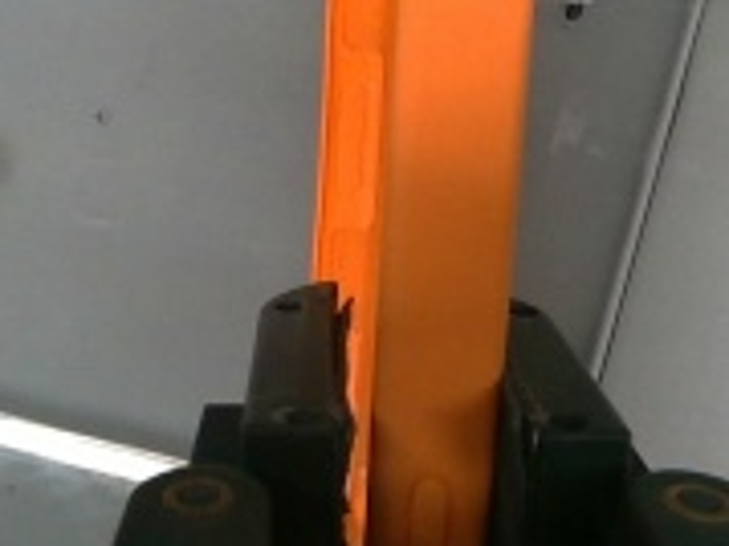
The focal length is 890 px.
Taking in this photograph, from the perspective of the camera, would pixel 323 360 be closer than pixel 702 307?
Yes

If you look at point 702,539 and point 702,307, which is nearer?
point 702,539

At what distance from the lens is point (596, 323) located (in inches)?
6.09

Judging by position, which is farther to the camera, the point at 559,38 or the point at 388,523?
the point at 559,38

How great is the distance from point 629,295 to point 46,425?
0.107m

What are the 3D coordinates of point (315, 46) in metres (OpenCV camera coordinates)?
(-0.008, -0.038, 0.148)

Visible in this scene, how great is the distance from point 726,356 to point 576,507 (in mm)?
95

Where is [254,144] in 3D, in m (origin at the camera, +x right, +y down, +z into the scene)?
(-0.019, -0.022, 0.151)

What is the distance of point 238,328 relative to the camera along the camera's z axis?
15.6 centimetres

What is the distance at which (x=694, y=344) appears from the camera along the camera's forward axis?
15.5 cm

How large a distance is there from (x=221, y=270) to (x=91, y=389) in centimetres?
3.3

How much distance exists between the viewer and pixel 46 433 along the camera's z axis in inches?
6.30

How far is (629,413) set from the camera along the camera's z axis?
157 millimetres

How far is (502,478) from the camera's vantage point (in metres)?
0.076

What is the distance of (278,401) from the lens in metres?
0.075

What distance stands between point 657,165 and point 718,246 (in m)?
0.017

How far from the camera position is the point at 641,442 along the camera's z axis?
0.157 m

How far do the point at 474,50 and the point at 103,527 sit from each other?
0.125 meters

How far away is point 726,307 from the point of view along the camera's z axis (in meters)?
0.154

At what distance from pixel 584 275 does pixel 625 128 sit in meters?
0.025

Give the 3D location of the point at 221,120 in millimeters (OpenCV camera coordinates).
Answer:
(-25, -26, 151)
